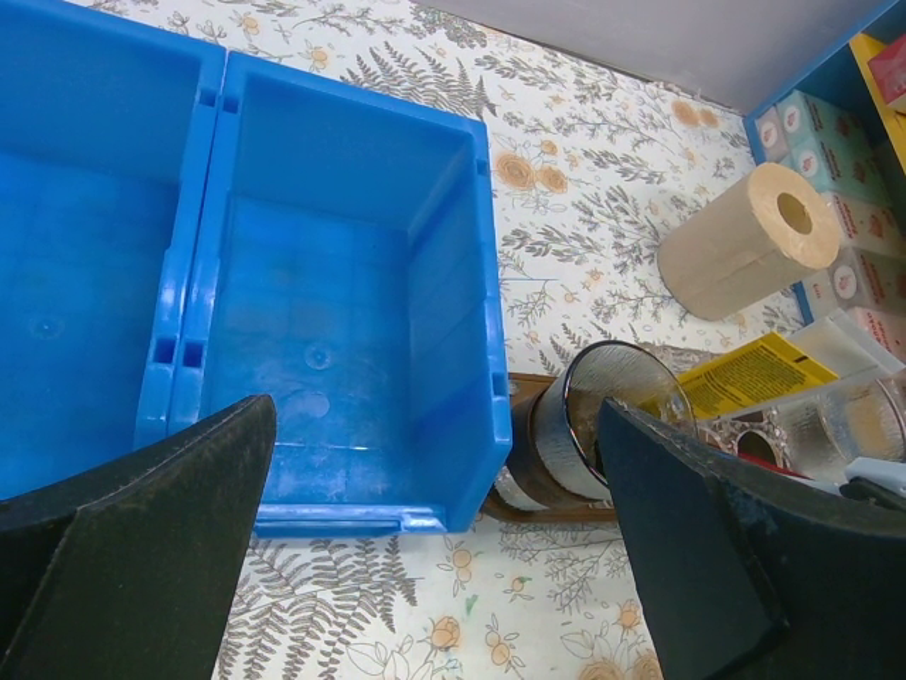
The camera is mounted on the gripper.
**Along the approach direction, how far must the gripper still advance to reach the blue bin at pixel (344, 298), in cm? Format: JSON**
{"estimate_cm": 18.8}

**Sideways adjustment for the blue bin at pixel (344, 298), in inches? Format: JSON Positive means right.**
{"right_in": -2.6}

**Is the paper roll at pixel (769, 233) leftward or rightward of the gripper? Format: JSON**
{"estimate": "right"}

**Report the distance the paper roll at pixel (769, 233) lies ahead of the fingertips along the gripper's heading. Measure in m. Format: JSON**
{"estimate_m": 0.266}

